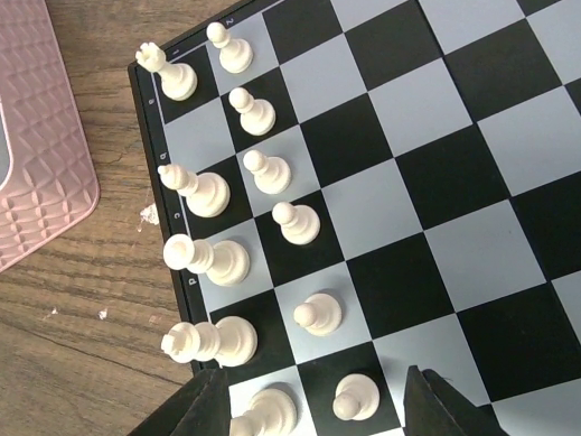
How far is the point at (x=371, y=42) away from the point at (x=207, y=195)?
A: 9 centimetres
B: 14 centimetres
A
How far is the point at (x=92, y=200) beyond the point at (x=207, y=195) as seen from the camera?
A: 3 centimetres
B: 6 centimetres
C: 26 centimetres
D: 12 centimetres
B
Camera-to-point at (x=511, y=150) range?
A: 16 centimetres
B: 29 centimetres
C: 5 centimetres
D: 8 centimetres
A
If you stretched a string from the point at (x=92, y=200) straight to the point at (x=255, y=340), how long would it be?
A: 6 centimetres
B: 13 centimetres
B
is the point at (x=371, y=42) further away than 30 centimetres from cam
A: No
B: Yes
A
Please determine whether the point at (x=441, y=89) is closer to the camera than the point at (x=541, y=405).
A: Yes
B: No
B
